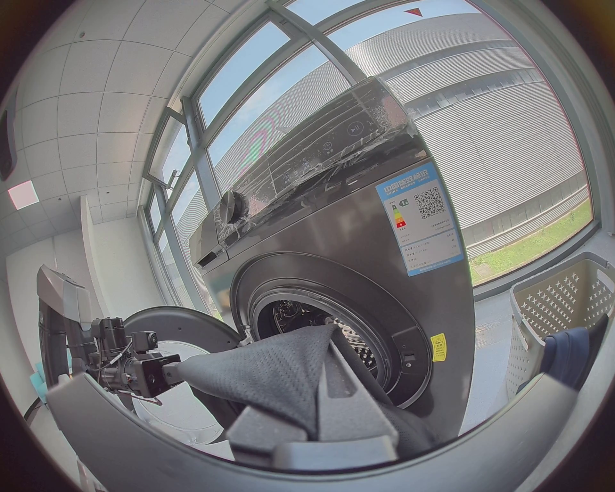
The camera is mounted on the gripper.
depth reading for the spot at pixel [246, 162] - 1254 millimeters
distance the spot at pixel [434, 195] to the spot at pixel [216, 151] - 1896 millimeters
distance the spot at pixel [332, 309] to the spot at pixel [246, 162] - 1400 millimeters
